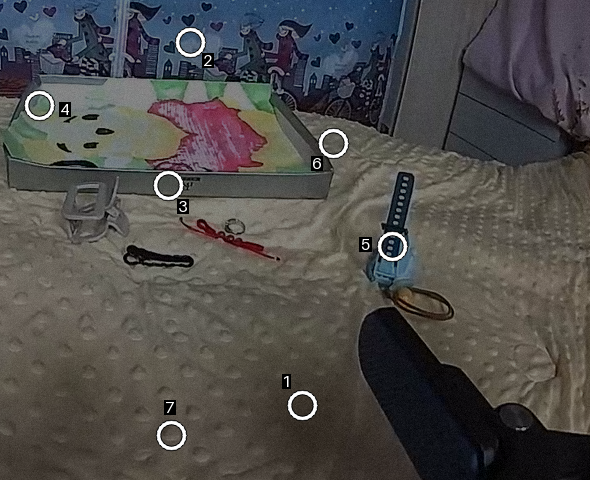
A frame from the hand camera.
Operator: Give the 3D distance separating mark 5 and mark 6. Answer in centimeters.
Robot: 27.2
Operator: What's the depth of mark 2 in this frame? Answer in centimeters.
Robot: 105.3
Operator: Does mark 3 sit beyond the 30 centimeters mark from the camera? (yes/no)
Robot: yes
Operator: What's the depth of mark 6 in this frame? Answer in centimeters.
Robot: 68.9
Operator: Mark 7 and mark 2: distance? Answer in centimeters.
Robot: 97.7
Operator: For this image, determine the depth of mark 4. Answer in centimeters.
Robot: 57.7
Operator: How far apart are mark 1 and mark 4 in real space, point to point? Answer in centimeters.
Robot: 51.5
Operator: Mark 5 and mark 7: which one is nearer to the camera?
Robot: mark 7
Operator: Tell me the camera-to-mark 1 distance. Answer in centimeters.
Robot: 31.7
